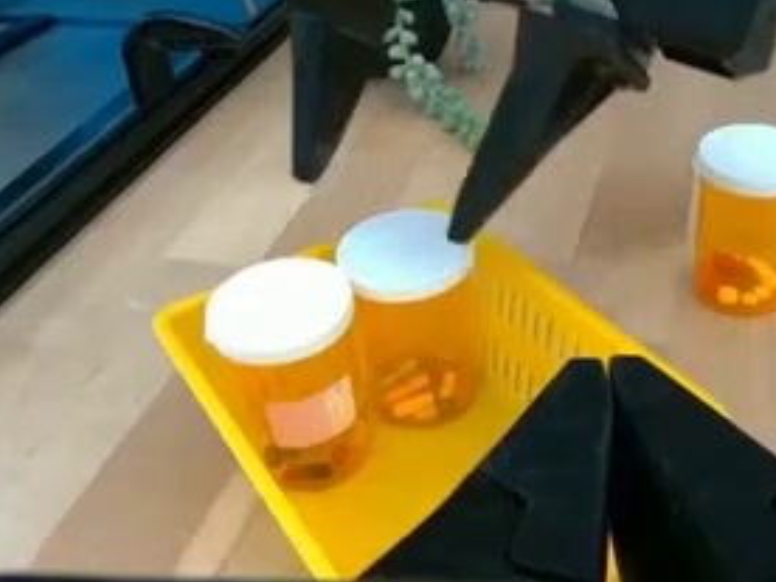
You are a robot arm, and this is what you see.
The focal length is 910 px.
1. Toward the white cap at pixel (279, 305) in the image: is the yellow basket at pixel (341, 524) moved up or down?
Up
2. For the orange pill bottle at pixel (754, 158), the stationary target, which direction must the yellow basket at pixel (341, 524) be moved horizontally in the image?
Right
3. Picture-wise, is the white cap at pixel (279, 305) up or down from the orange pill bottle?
Down
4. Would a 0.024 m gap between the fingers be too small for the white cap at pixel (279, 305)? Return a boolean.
True
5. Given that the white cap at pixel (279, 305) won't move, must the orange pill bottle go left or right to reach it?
Left
